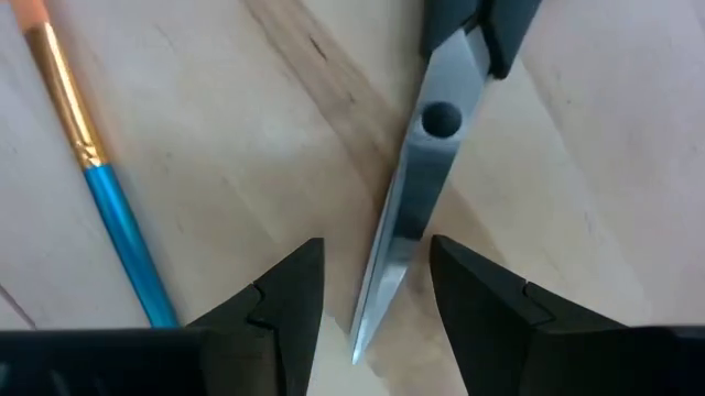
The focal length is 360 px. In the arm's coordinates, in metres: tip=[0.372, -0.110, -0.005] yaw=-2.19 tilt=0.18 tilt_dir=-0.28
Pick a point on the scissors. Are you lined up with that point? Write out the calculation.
Scissors: pixel (413, 210)
Going straight down, the gripper lands at: (385, 256)
Error right in the image ≈ 0.008 m
Error up in the image ≈ 0.015 m
Image right, in the arm's axes = (cos(yaw), sin(yaw)) = (cos(-2.19), sin(-2.19)) = (-0.580, -0.814)
Image up, in the arm's axes = (-sin(yaw), cos(yaw)) = (0.814, -0.580)
Move = error right × image right + error up × image up = 0.008 × (-0.580, -0.814) + 0.015 × (0.814, -0.580) = (0.008, -0.015) m
Goal = tip + move = (0.372, -0.110) + (0.008, -0.015) = (0.380, -0.125) m
Length of the move = √(0.008² + (-0.015)²) = 0.017 m
Lined up (within 0.02 m)? 0.017 < 0.02, so yes
